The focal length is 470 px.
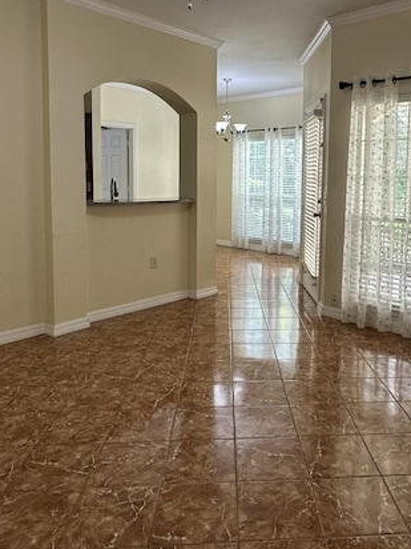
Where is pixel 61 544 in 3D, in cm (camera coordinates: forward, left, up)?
(186, 49, -94)

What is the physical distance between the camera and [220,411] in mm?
2760

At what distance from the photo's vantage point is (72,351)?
3703 millimetres

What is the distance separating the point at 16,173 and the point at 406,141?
3.05 metres

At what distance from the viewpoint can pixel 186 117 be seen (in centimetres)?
478

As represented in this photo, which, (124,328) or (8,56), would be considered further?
(124,328)

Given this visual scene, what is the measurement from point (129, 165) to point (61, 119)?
3876mm

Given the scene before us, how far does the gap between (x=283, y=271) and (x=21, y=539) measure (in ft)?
15.9

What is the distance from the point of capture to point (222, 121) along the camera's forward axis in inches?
274

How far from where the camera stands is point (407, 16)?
3.32 metres

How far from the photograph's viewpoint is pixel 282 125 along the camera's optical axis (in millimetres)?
7044

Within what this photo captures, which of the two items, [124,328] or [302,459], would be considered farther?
[124,328]

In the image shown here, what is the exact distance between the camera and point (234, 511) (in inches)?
77.4

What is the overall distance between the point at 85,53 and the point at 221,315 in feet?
8.45

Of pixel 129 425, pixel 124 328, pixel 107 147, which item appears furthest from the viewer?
pixel 107 147

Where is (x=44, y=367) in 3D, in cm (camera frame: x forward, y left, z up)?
(343, 106, -59)

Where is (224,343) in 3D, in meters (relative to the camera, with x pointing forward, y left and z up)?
(3.80, -0.17, -0.51)

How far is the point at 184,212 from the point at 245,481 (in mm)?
3257

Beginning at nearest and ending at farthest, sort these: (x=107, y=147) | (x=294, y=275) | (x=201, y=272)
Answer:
(x=201, y=272) < (x=294, y=275) < (x=107, y=147)

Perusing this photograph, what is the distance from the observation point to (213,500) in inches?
80.1

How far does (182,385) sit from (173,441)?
0.63 metres

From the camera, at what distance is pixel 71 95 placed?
3771 millimetres

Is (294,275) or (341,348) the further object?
(294,275)
